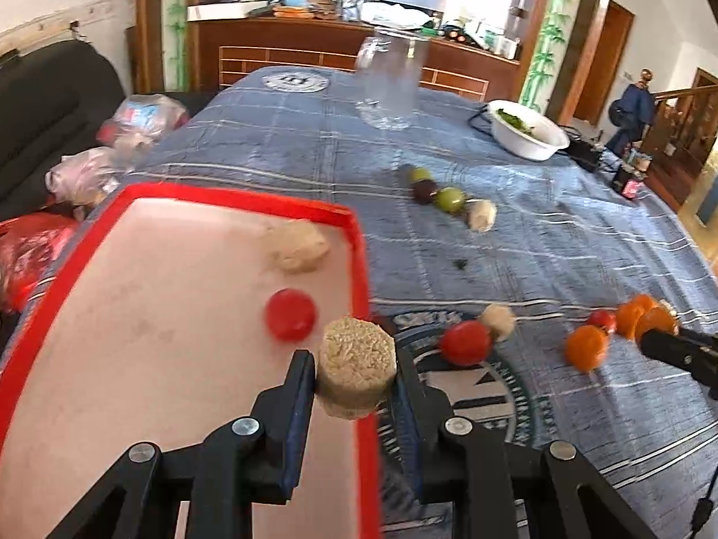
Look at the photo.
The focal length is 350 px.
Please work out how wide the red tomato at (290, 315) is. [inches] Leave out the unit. 1.3
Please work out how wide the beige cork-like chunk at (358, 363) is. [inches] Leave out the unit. 1.0
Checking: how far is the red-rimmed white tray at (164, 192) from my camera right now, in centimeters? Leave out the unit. 26.3
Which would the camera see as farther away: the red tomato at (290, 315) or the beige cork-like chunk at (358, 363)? red tomato
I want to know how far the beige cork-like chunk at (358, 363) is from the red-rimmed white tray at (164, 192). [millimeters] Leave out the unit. 245
